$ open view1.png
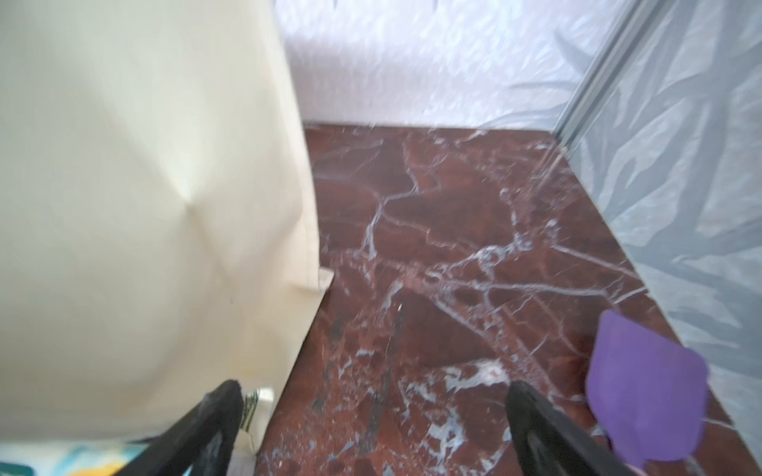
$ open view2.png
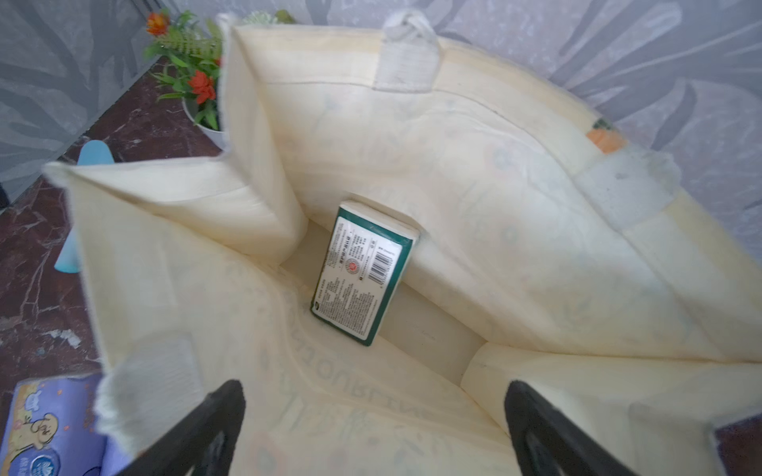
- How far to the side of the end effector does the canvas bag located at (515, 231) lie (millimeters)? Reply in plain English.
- Relative to the jaws, the side-to-side position of the canvas bag located at (515, 231) is 110 millimetres to the right.
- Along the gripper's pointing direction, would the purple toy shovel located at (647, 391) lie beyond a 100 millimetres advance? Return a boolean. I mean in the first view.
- false
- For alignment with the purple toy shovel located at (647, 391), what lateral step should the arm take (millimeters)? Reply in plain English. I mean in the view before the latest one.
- Relative to the jaws, the side-to-side position of the purple toy shovel located at (647, 391) is 204 millimetres to the right.
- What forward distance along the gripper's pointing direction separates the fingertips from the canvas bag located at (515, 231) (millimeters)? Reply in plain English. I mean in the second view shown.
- The approach depth from the fingertips to the canvas bag located at (515, 231) is about 128 millimetres.
